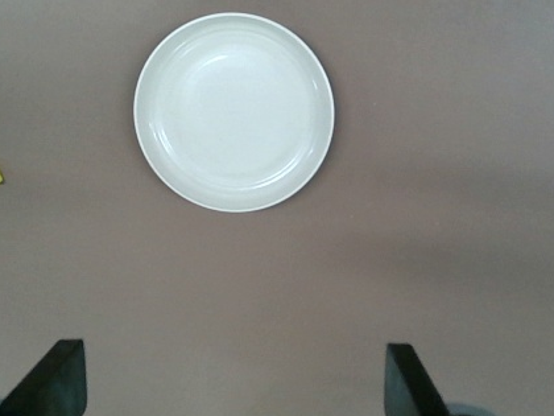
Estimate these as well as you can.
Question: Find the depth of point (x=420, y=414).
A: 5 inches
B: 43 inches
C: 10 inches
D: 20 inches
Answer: A

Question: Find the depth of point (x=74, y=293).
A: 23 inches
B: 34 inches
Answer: A

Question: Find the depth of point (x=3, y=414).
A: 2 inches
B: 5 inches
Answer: B

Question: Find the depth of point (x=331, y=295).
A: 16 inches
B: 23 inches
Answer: B

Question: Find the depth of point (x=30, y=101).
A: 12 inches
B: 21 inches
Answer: B

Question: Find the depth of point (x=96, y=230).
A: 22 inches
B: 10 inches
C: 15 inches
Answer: A

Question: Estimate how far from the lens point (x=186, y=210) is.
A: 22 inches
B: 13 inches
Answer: A

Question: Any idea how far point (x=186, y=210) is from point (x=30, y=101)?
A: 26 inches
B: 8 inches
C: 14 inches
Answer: B

